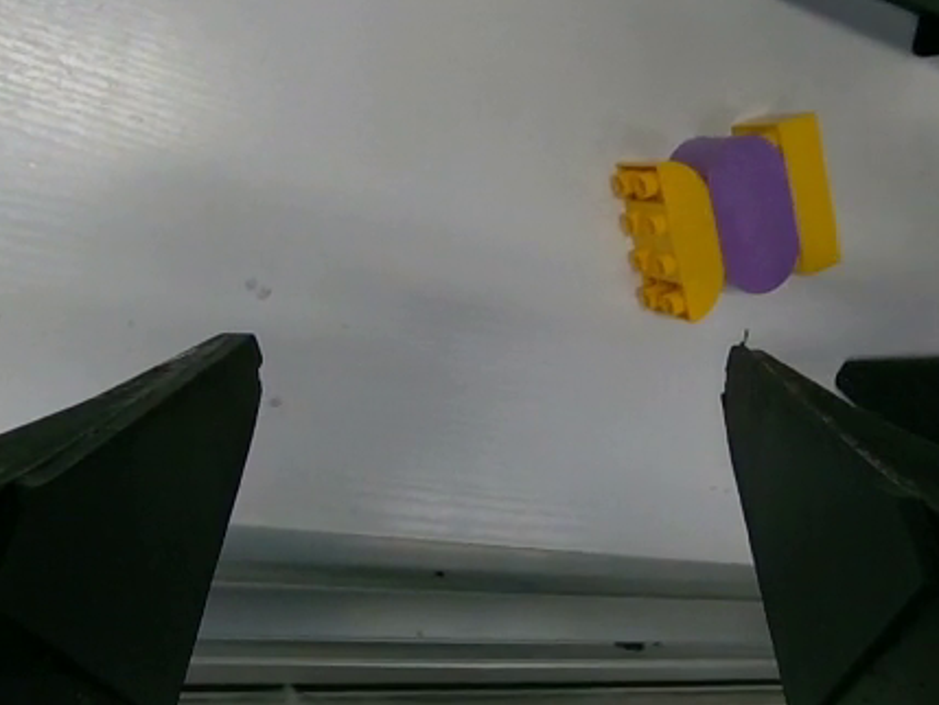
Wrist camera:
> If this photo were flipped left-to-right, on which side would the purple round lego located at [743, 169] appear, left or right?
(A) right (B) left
(B)
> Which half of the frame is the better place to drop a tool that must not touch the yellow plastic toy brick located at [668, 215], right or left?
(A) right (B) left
(B)
